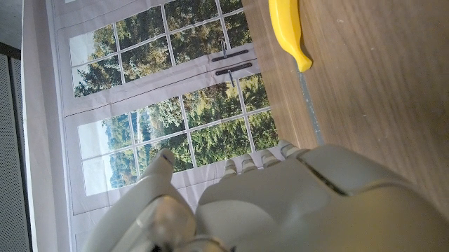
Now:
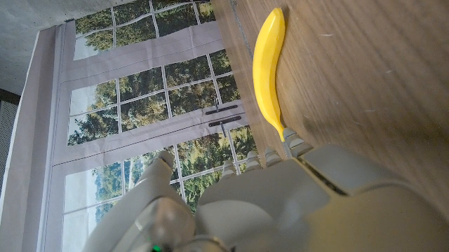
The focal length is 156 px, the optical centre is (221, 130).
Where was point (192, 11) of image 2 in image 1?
out of view
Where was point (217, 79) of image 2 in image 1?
[225, 18]
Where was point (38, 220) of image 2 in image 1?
[61, 164]
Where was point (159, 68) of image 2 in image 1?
[158, 7]
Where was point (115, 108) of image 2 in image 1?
[116, 57]
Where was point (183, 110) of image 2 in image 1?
[187, 58]
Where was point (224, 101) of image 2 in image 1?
[232, 46]
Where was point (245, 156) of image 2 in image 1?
[255, 108]
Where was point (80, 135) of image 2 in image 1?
[85, 87]
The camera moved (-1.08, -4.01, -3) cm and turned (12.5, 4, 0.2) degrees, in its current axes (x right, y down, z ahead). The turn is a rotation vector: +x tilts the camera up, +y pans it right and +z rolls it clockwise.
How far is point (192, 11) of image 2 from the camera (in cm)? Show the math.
In image 1: out of view, so can't triangulate
Estimated depth: about 73.1 cm
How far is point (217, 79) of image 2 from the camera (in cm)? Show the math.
In image 1: (225, 18)
Lens distortion: small, but non-square pixels can throw off triangulation
Estimated depth: about 63.5 cm
